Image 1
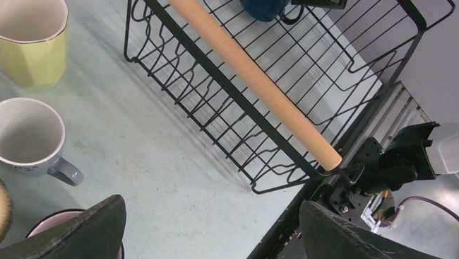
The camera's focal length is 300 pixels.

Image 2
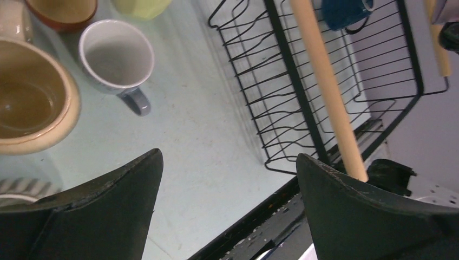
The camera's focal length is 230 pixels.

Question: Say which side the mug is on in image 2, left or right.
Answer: Left.

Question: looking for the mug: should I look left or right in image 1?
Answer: Left.

